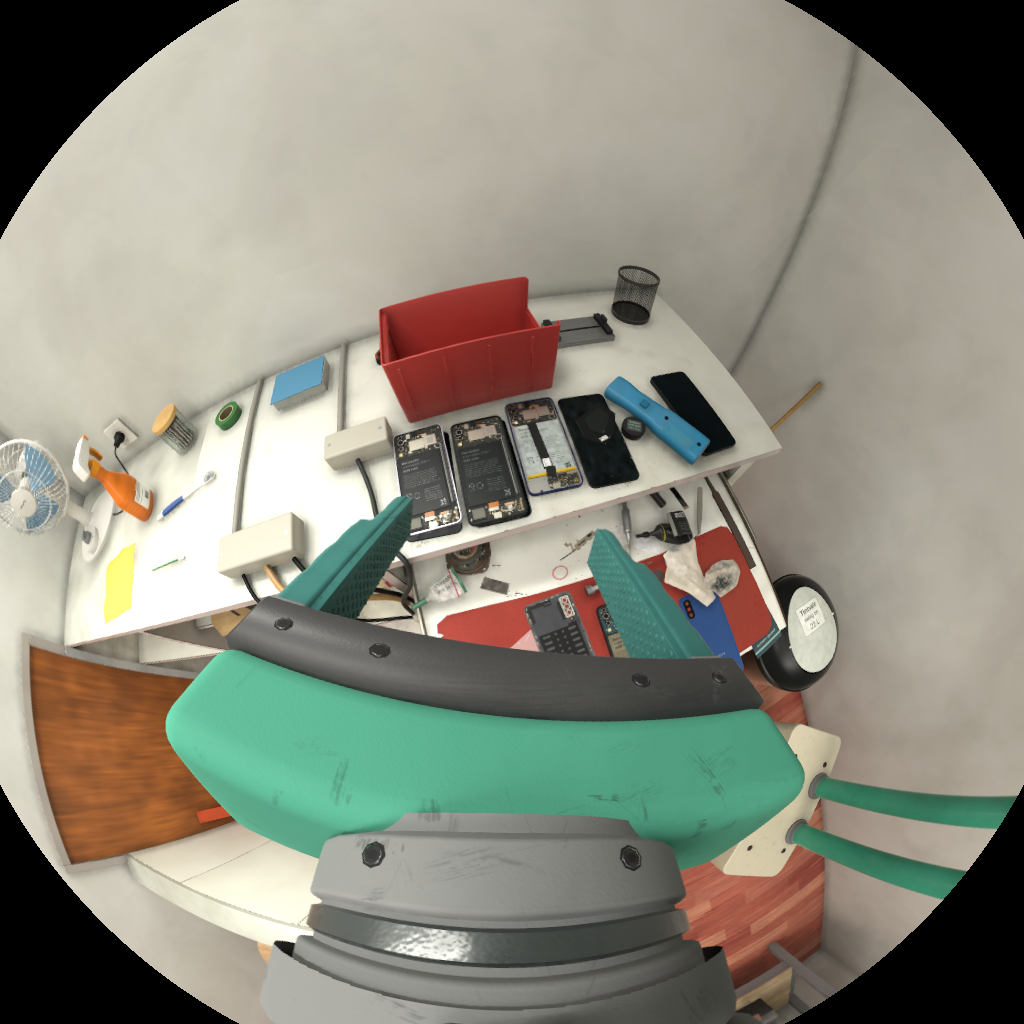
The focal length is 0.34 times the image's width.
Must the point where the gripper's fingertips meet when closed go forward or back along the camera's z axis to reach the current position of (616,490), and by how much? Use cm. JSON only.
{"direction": "forward", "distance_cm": 23.4}

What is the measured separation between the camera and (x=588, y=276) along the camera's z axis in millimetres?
607

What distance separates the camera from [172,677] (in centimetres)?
71.0

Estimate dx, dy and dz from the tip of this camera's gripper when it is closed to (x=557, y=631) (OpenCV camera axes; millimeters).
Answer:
(70, 157, 264)

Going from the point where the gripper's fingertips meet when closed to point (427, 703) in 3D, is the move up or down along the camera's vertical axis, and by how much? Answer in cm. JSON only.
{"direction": "down", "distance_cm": 2.4}

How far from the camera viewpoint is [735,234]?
1.702 feet

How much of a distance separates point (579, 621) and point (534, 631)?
6.6 cm

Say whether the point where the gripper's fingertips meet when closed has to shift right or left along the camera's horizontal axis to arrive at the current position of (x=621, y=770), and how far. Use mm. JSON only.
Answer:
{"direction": "right", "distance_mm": 24}

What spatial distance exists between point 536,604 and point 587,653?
0.10 metres

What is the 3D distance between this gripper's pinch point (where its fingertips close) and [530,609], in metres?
0.31

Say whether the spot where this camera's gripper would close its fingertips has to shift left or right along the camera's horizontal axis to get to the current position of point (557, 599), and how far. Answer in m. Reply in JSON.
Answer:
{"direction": "right", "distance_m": 0.071}

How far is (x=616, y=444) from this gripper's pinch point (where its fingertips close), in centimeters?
31.8

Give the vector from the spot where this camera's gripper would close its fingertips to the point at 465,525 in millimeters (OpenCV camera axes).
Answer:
(-52, 5, 219)

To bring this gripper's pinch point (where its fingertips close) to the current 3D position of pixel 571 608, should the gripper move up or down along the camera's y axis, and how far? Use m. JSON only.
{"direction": "down", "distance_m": 0.127}

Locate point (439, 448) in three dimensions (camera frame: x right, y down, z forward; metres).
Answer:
(-0.099, -0.087, 0.466)

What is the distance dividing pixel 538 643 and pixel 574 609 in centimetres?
7.1

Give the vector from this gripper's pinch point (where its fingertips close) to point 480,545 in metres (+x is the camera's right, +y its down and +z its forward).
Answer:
(-0.040, 0.036, 0.295)

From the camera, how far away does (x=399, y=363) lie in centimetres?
38.8

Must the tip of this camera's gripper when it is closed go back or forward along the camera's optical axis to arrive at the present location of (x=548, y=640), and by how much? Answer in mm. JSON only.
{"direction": "forward", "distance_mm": 259}

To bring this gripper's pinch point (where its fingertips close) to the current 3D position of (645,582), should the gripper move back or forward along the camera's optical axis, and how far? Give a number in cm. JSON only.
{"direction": "back", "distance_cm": 6.3}
